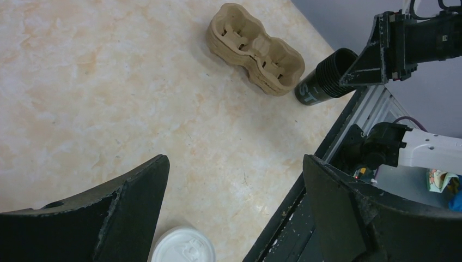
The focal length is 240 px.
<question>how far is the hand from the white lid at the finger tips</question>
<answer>26.8 centimeters</answer>
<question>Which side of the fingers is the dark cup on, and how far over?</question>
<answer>18.0 centimeters to the right</answer>
